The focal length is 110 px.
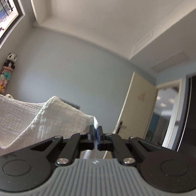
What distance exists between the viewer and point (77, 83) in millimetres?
2107

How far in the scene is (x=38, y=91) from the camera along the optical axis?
6.305 feet

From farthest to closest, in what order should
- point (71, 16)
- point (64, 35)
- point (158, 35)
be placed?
point (64, 35) → point (71, 16) → point (158, 35)

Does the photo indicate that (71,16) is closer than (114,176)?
No

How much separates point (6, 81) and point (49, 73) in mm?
942

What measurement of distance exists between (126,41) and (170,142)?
216.4 cm

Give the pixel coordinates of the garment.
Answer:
[22,116]

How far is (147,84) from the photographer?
2326 mm

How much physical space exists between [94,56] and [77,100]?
96.4cm

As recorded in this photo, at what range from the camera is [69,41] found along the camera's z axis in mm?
2149

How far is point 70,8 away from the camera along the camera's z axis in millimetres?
1668

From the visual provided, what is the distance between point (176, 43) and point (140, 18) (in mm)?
754

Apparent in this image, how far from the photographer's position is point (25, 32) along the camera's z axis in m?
1.843

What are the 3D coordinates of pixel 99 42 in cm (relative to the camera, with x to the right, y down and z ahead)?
(3.4, -119.9, 223.2)

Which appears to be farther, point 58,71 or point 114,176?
point 58,71

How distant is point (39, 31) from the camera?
1996 millimetres

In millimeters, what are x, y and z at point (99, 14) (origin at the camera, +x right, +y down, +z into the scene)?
(33, -1564, 1707)

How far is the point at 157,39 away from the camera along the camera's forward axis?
4.645 feet
